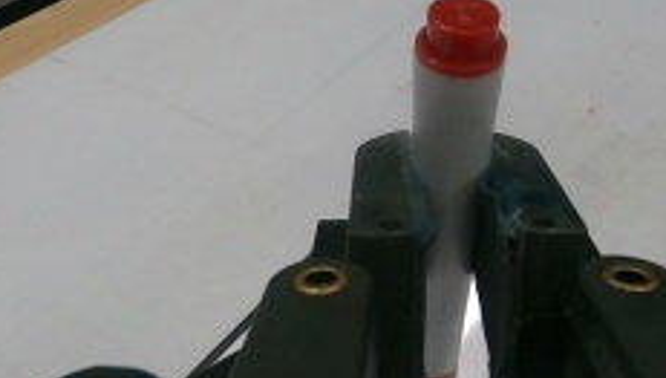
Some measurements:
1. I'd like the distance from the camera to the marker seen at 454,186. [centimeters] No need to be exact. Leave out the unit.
10
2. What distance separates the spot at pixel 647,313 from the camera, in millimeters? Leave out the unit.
66
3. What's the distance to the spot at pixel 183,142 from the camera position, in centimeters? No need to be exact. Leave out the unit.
28
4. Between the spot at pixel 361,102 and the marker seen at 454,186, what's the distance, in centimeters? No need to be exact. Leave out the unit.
18
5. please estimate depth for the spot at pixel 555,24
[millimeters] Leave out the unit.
305
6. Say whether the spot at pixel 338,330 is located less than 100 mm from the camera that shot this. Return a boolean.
True
